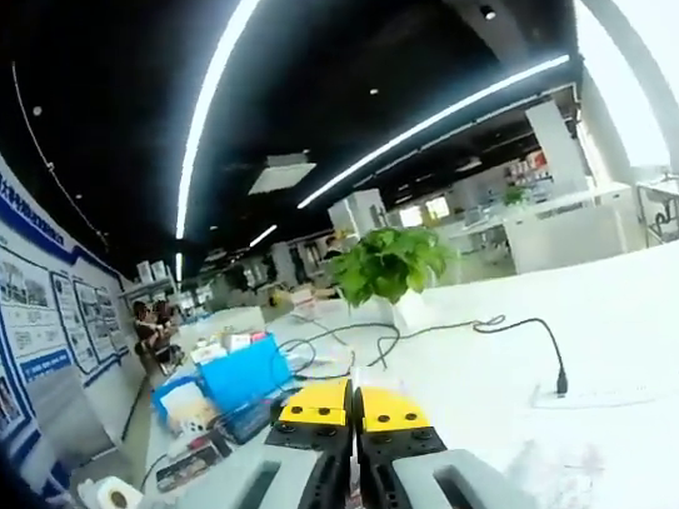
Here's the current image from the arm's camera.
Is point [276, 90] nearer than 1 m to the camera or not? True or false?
false
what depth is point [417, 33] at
1.71 m
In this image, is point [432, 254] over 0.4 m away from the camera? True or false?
true
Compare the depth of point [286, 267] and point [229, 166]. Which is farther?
point [286, 267]
